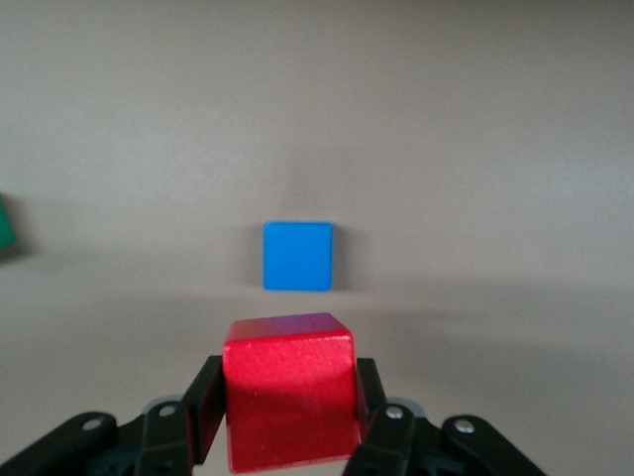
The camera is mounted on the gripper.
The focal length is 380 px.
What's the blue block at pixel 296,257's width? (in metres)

roughly 0.047 metres

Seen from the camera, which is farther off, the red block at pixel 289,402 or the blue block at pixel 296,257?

It would be the blue block.

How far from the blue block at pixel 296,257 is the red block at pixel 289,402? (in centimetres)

approx 12.2 centimetres

